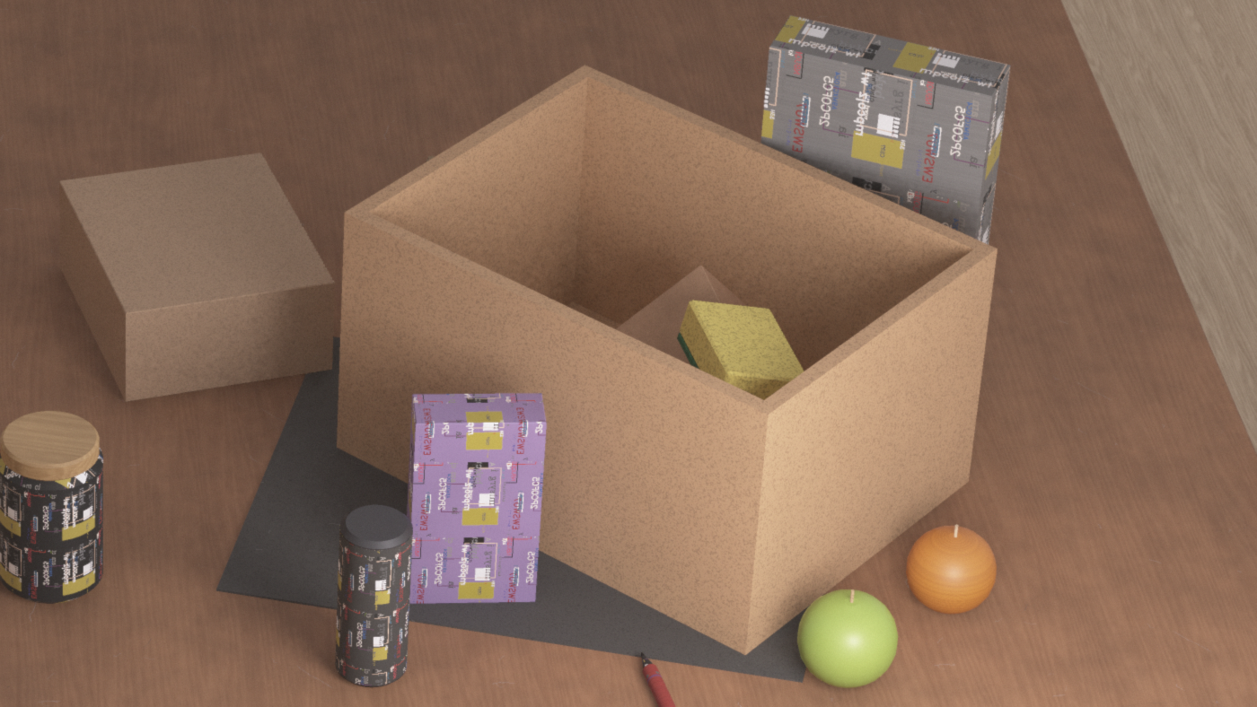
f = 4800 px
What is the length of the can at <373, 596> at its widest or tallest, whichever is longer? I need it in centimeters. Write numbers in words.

fourteen centimetres

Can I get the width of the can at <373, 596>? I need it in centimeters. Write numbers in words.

five centimetres

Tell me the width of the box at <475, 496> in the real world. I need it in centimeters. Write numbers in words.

ten centimetres

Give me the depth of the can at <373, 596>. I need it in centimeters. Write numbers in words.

three hundred forty-nine centimetres

